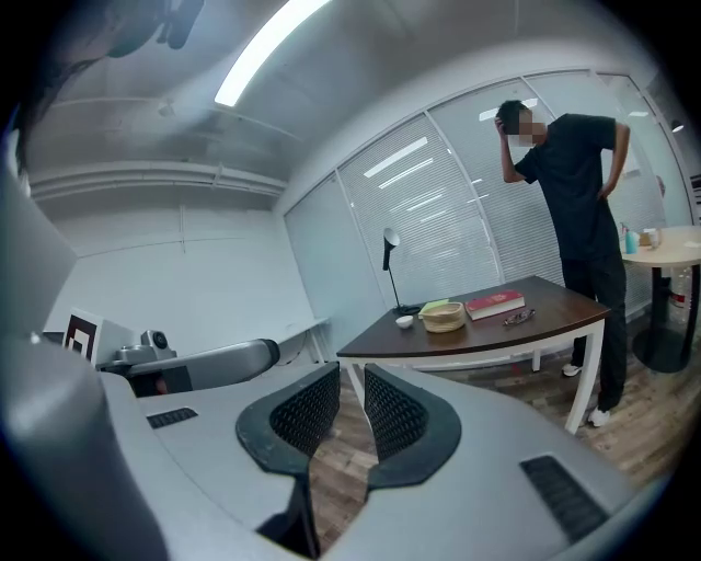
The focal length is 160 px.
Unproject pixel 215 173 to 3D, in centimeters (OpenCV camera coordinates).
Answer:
(-148.1, -118.0, 130.4)

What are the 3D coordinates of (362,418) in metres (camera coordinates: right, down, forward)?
(0.089, 1.121, 1.135)

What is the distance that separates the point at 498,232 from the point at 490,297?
0.647 m

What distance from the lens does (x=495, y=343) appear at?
1.383ft

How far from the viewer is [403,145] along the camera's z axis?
3.935 feet

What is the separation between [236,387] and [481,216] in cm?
150.5

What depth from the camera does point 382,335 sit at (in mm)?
899

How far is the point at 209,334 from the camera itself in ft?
4.347

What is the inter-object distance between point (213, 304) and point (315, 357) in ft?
4.529

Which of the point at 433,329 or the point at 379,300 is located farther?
the point at 379,300

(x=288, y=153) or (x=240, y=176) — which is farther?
(x=288, y=153)

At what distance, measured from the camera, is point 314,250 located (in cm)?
199.0

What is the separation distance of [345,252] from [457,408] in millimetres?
1747

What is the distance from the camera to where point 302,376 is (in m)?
0.085

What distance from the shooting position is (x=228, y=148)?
1523 mm

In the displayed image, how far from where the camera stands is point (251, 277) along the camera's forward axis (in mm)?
1799

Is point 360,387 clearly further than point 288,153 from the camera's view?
No
